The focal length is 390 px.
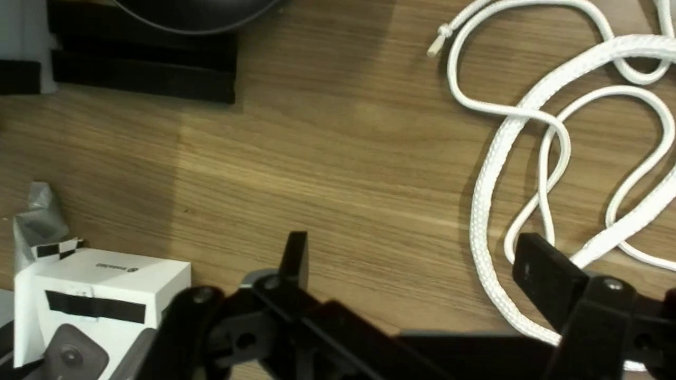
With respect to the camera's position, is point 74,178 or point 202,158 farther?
point 74,178

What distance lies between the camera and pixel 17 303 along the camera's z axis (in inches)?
12.86

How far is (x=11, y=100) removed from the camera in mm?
354

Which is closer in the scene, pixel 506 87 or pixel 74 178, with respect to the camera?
pixel 506 87

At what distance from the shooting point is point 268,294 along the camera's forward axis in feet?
0.358

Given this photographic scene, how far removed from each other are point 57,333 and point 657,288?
50.2 centimetres

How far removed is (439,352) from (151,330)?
1.010 feet

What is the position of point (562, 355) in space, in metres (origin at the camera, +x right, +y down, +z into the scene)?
(0.045, 0.033, 0.078)

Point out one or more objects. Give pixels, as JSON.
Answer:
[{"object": "thin rope", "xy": [491, 109]}]

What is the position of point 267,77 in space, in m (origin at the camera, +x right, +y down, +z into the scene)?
(-0.059, -0.093, 0.313)

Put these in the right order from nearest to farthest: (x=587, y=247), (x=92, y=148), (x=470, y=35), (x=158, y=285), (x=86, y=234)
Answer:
(x=470, y=35) < (x=587, y=247) < (x=158, y=285) < (x=92, y=148) < (x=86, y=234)

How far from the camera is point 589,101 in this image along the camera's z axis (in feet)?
0.928

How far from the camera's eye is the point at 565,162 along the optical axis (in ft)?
0.960

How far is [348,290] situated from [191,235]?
156 mm

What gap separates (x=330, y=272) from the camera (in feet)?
1.161

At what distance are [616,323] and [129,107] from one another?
14.44 inches

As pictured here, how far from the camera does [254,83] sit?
316 millimetres

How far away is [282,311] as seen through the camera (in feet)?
0.333
